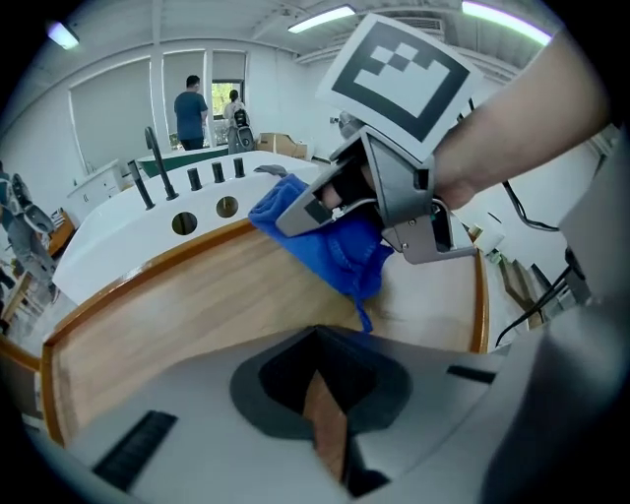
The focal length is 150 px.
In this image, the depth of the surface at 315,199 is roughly one hundred eight millimetres.
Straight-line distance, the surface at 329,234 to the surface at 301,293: sixty-one millimetres.
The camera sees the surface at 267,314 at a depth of one hundred fifteen millimetres.
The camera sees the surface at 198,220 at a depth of five hundred fifty-one millimetres.
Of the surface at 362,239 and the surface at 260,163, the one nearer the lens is the surface at 362,239.
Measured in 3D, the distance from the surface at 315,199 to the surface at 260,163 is nine hundred seven millimetres.
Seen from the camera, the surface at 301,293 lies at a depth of one hundred thirty-three millimetres.
